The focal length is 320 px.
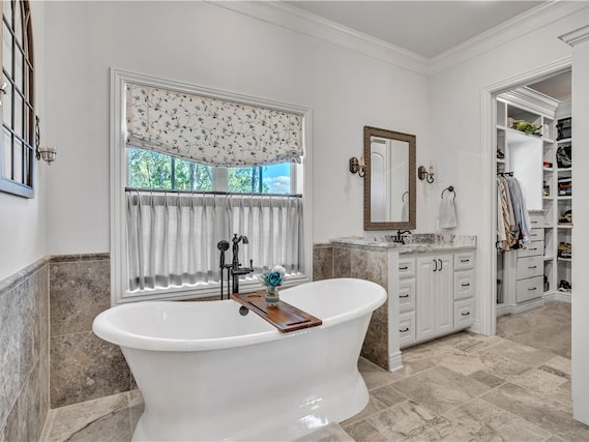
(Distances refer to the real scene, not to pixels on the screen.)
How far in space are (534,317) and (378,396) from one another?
286 cm

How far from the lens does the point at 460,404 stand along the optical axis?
2119 millimetres

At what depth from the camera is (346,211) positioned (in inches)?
126

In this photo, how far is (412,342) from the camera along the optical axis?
9.54ft

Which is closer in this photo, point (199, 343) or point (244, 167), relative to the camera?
point (199, 343)

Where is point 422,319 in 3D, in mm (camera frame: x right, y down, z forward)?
(1170, 899, 2969)

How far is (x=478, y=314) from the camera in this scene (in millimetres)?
3360

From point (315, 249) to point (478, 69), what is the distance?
8.34ft

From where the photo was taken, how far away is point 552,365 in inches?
105

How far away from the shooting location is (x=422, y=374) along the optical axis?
8.23 feet

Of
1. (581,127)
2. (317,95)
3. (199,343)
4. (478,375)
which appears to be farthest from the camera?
(317,95)

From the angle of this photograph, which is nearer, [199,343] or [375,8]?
[199,343]

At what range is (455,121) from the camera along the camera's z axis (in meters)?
3.56

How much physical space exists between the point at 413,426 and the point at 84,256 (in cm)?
229

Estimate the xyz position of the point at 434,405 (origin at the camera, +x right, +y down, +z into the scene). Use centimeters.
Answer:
(90, 119, 210)

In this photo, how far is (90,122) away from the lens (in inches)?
82.2

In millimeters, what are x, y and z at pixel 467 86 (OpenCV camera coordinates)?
(1829, -1429, 3459)

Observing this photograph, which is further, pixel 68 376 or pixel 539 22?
pixel 539 22

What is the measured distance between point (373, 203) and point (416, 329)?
50.7 inches

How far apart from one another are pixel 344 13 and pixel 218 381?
10.2ft

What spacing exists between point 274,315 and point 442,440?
1.13m

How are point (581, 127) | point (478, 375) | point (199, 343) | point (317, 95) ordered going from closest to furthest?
point (199, 343)
point (581, 127)
point (478, 375)
point (317, 95)

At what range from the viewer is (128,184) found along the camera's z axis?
7.45 feet
